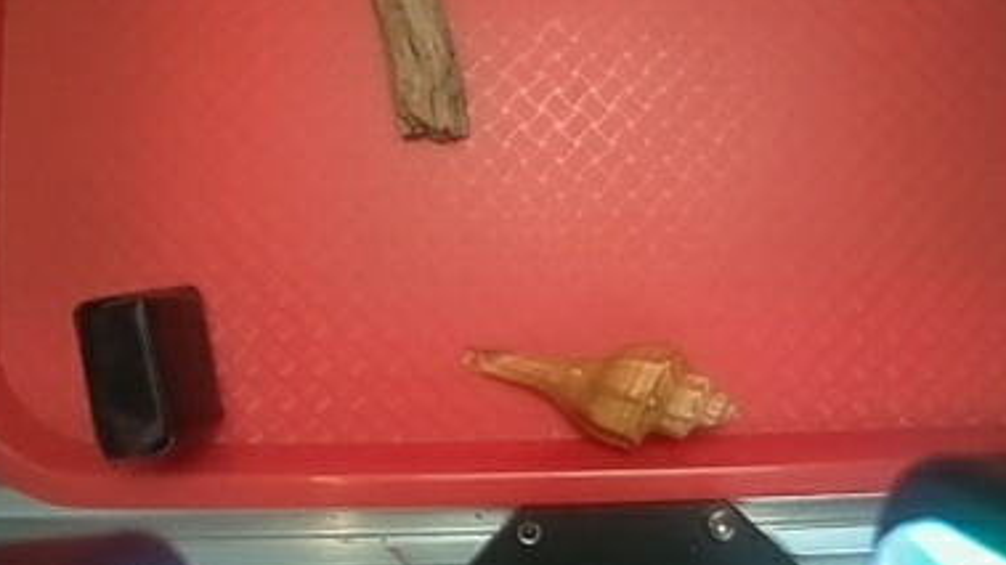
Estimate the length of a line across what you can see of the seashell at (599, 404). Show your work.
Actual size ≈ 2.5 cm
Edges: (599, 360), (600, 442)
Size in pixels = √((600 − 599)² + (442 − 360)²) = 82 px
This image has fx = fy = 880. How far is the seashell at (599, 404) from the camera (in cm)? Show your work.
Depth = focal length × actual size / size in pixels = 880 × 2.5 / 82 = 26.8 cm
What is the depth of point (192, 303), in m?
0.270
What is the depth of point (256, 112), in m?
0.286
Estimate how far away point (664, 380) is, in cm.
26.5
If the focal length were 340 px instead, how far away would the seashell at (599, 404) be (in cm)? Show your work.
Depth = focal length × actual size / size in pixels = 340 × 2.5 / 82 = 10.4 cm
